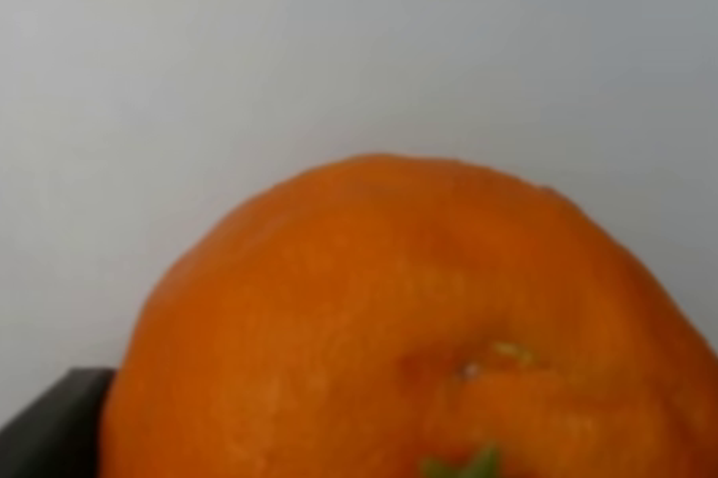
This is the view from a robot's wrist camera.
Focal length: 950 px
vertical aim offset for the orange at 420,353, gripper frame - Up 2.1 centimeters.
